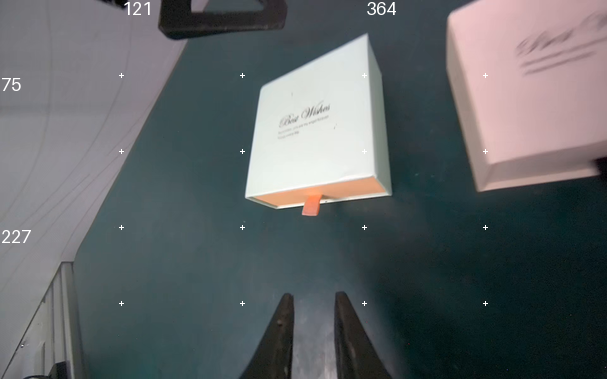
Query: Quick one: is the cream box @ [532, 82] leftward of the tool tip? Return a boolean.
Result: False
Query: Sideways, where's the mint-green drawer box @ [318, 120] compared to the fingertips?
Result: The lateral move that lines the hand up with the mint-green drawer box @ [318, 120] is 3 millimeters to the right.
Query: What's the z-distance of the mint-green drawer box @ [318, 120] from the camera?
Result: The mint-green drawer box @ [318, 120] is at a depth of 135 millimeters.
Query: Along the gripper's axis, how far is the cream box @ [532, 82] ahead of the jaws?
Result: The forward offset of the cream box @ [532, 82] from the gripper's fingertips along the tool axis is 31 millimeters.
